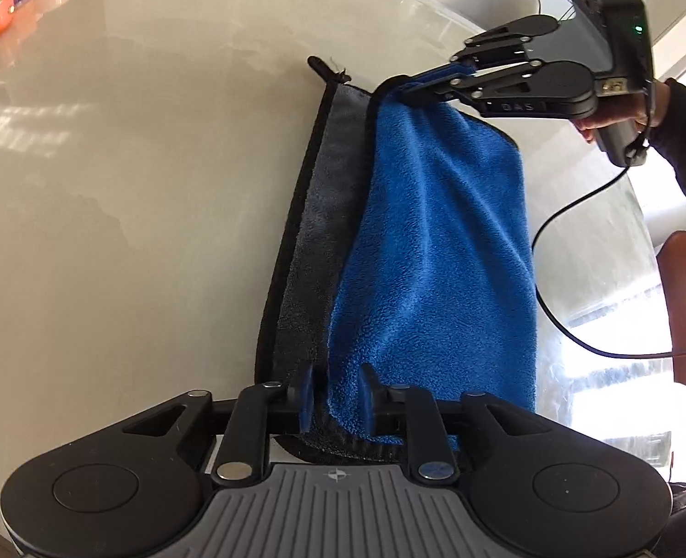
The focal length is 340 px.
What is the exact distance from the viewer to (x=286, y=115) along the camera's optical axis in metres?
0.241

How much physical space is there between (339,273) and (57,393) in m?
0.167

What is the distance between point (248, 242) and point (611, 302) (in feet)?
1.311

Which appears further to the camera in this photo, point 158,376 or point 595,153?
point 595,153

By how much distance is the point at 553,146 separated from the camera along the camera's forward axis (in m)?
0.402

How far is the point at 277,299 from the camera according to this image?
0.172 meters

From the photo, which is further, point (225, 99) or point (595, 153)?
point (595, 153)

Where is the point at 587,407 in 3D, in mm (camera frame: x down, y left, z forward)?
(117, -228, 246)

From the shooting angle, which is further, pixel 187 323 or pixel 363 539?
pixel 187 323

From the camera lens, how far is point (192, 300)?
0.169 metres

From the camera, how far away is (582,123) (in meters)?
0.181

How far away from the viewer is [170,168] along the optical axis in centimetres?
19.2

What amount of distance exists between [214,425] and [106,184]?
0.563ft

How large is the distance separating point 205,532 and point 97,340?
14.4cm

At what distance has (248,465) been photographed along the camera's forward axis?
0.198 ft

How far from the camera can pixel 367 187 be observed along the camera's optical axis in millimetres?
221

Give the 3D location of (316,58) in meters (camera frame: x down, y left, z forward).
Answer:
(-0.202, 0.024, 0.271)

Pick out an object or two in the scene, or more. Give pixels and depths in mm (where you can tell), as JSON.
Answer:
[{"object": "towel", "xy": [430, 254], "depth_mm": 203}, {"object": "grey strip", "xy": [320, 219], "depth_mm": 200}, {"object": "black cable", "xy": [563, 328]}]
